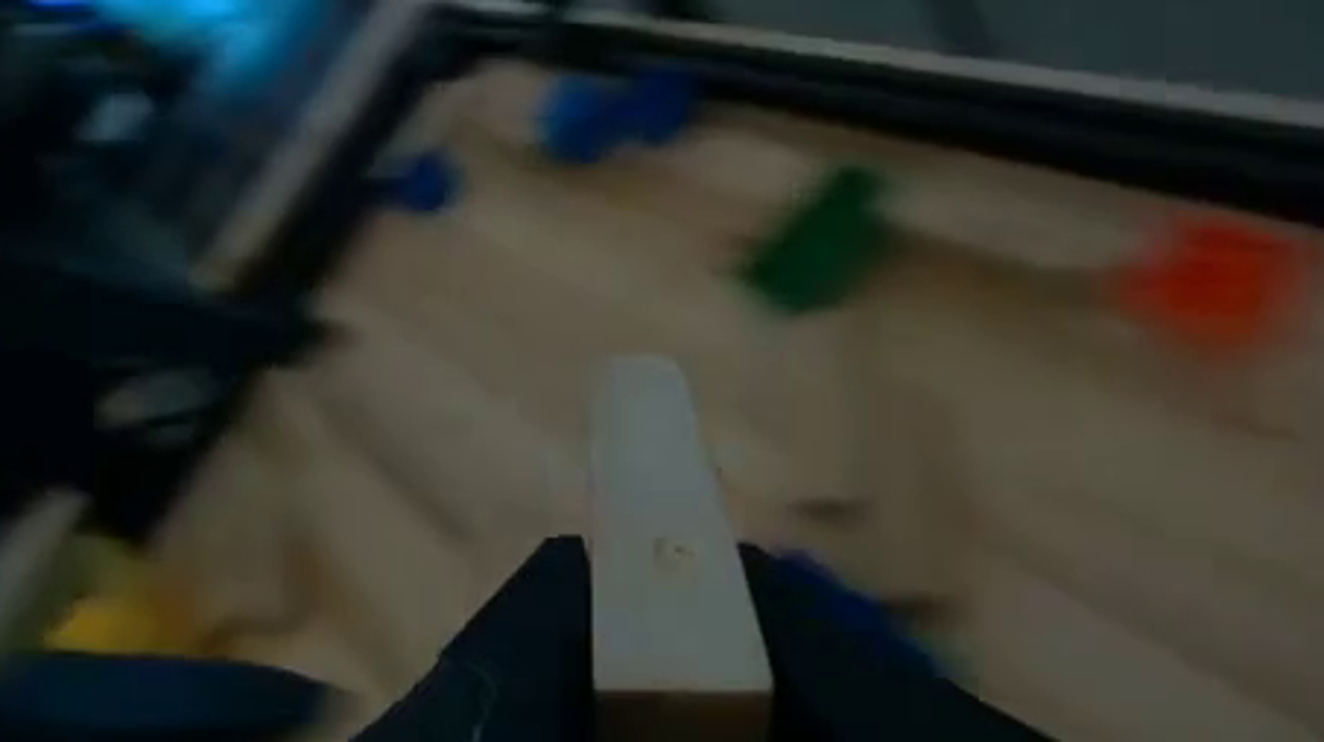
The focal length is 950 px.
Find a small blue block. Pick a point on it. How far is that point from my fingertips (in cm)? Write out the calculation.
Where the fingertips would meet: pixel (659, 575), depth ≈ 10.9 cm
Small blue block: pixel (580, 121), depth ≈ 47.9 cm
Ahead = object depth − fingertip depth = 47.9 − 10.9 = 37.0 cm
Right of the fingertips ≈ -0.4 cm
Down from the fingertips ≈ -16.6 cm
Straight-line distance = √(ahead² + right² + down²) = √(37.0² + (-0.4)² + (-16.6)²) = 40.6 cm
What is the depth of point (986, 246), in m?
0.309
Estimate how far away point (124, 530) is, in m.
0.614
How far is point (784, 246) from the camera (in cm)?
36.5
